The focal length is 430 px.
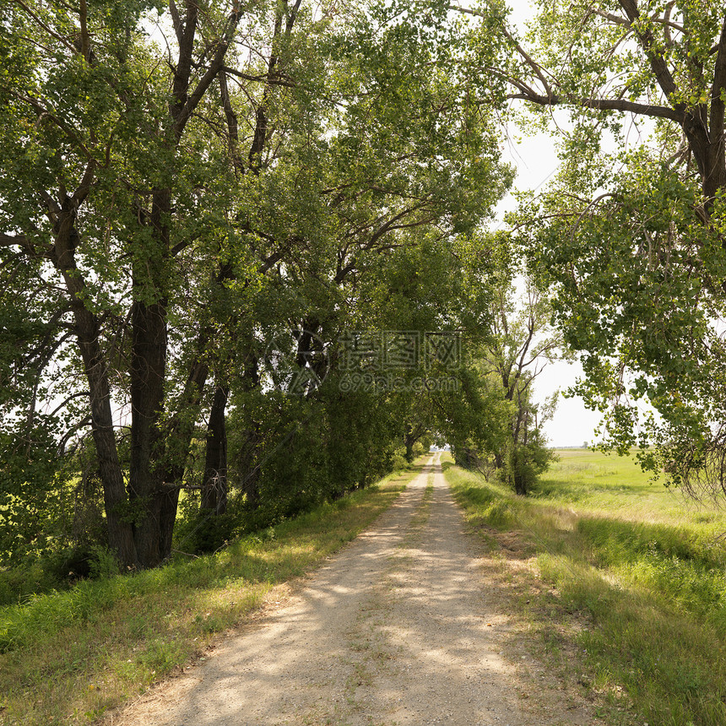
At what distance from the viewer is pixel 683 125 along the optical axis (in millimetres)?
8094

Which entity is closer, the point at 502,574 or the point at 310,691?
the point at 310,691

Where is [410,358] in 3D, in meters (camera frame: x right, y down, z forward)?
(1.71, -0.17, 15.61)

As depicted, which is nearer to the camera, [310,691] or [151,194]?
[310,691]

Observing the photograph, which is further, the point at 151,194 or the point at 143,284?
the point at 151,194

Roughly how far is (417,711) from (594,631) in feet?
10.5

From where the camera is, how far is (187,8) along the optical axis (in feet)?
38.7

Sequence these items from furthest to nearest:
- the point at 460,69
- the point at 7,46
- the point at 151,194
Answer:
the point at 151,194 → the point at 460,69 → the point at 7,46

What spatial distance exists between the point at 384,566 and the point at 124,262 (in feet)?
29.2

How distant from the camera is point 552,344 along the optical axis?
28.4 meters

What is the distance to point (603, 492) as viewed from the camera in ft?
106

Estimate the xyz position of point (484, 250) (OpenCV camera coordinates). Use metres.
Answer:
(3.04, -2.81, 10.81)

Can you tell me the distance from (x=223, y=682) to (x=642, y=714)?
4285 millimetres

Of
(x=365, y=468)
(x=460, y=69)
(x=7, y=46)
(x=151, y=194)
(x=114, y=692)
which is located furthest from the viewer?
(x=365, y=468)

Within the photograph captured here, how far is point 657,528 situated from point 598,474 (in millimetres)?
39410

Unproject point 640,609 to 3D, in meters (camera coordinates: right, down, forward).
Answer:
(4.18, 3.71, 6.55)

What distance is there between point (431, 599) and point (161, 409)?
911 centimetres

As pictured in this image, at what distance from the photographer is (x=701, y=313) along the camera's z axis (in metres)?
6.18

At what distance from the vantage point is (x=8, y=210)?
27.1 ft

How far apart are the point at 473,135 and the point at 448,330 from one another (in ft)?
25.5

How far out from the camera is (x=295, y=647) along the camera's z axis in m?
5.77

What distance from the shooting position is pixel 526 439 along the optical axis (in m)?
32.0

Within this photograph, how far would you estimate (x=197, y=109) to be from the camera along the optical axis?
15398mm
